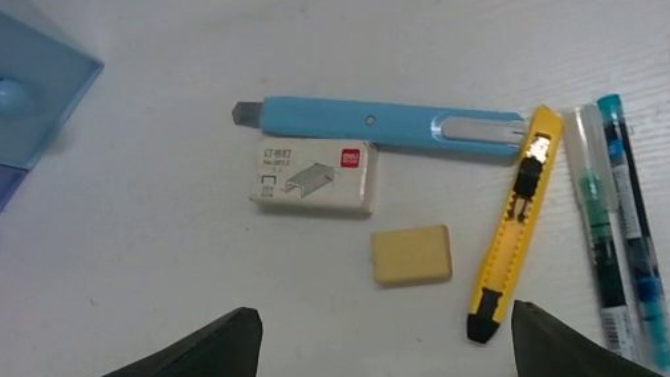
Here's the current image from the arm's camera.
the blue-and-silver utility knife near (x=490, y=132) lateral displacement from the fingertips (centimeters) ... right: 4.2
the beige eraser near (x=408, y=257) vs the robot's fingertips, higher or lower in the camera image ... higher
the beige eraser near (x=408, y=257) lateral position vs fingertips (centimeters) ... right: 0.8
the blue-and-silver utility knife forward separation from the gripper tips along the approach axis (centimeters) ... 9.5
